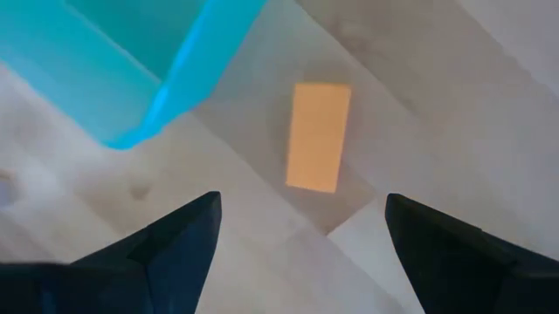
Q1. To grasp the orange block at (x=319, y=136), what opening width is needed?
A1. 3.1 cm

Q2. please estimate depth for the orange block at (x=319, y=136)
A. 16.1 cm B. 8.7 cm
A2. A. 16.1 cm

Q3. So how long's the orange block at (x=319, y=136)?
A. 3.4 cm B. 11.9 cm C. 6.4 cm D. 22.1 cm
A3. C. 6.4 cm

